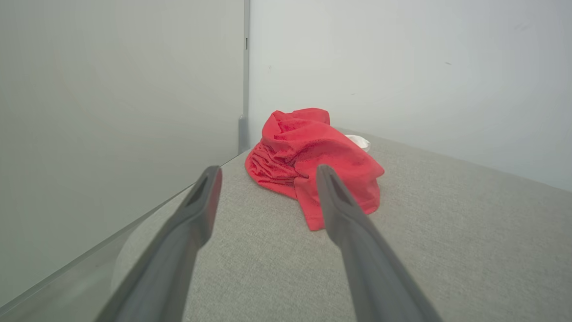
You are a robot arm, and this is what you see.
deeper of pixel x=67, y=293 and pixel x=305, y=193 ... pixel x=67, y=293
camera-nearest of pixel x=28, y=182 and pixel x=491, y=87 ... pixel x=28, y=182
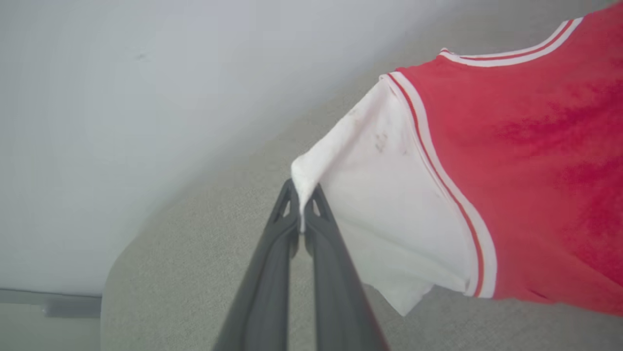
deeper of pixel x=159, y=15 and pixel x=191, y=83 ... pixel x=191, y=83
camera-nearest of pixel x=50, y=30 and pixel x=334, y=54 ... pixel x=50, y=30
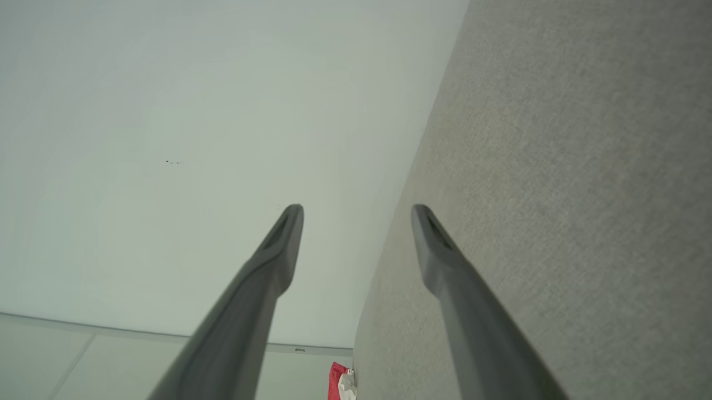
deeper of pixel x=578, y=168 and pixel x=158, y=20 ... pixel x=158, y=20
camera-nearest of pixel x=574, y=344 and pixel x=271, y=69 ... pixel x=574, y=344
